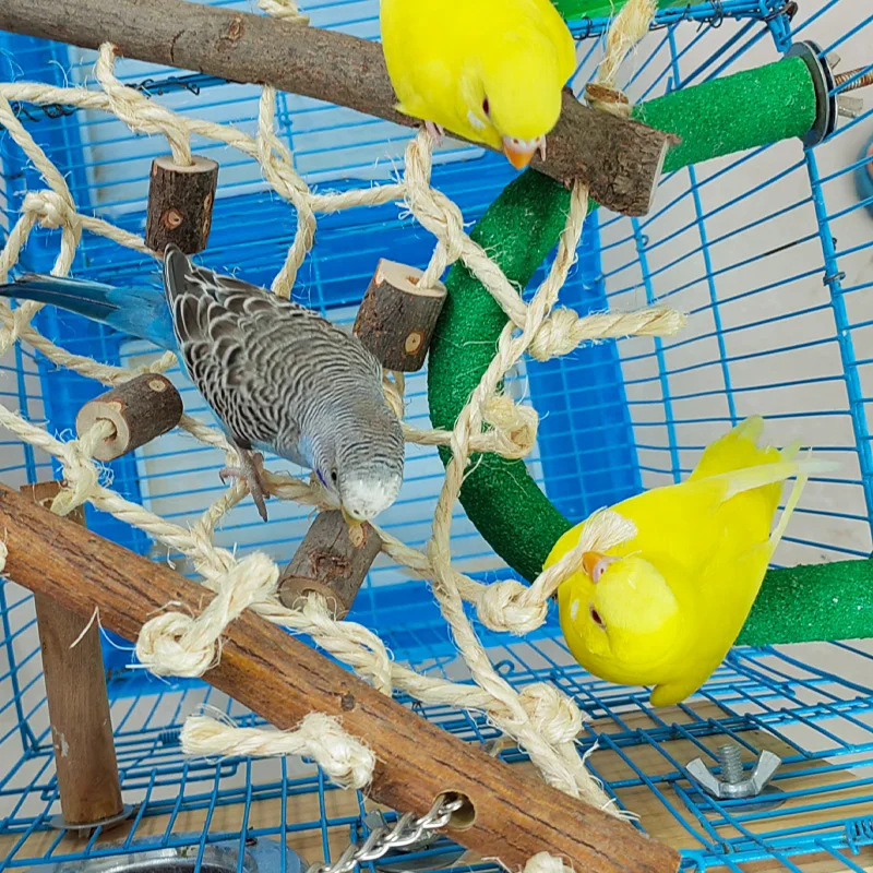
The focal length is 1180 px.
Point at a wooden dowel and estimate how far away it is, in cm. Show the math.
Position in the image: (76, 698)
Edge pixels: (44, 482), (93, 823)
Span in the image = sqrt((93 - 44)^2 + (823 - 482)^2) = 345 px
True span ≈ 14.3 cm
Depth = focal length * true span / span in the image = 1180 * 14.3 / 345 = 48.9 cm
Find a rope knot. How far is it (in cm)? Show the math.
Position in the image: (280, 742)
Edge pixels: (182, 729), (374, 760)
Span in the image = sqrt((374 - 182)^2 + (760 - 729)^2) = 194 px
True span ≈ 5.7 cm
Depth = focal length * true span / span in the image = 1180 * 5.7 / 194 = 34.7 cm
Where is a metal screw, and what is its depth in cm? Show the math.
Position in the image: (734, 774)
Edge pixels: (689, 775), (776, 769)
Span in the image = sqrt((776 - 689)^2 + (775 - 769)^2) = 87 px
True span ≈ 3.4 cm
Depth = focal length * true span / span in the image = 1180 * 3.4 / 87 = 46.1 cm
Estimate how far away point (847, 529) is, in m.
0.643
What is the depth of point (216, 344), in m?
0.469
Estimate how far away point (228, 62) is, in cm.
46.2
